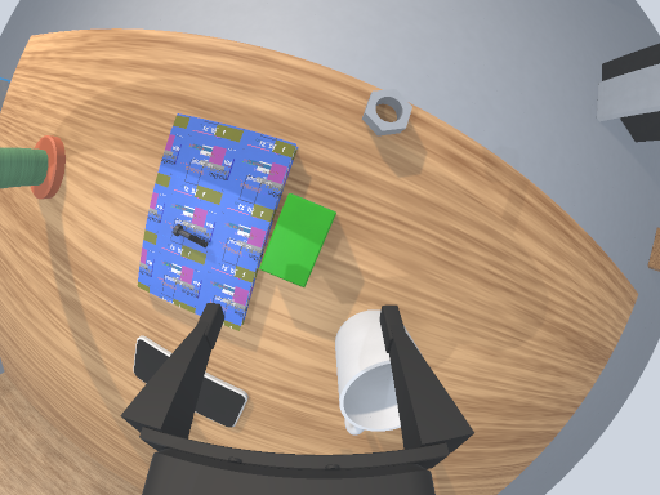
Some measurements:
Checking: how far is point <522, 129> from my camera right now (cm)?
The depth at point <522, 129> is 100.5 centimeters.
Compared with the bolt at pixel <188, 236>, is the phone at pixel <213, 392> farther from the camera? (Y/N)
Y
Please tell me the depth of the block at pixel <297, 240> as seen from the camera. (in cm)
The estimated depth of the block at pixel <297, 240> from the camera is 21.7 centimeters.
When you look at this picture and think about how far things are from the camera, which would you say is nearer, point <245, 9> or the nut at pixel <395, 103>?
Of point <245, 9> and the nut at pixel <395, 103>, the shallower in depth is the nut at pixel <395, 103>.
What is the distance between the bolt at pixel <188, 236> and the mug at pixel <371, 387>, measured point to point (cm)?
The real-world distance between the bolt at pixel <188, 236> and the mug at pixel <371, 387> is approximately 23.0 centimeters.
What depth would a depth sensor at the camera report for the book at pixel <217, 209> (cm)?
The range from the camera to the book at pixel <217, 209> is 22.9 centimeters.
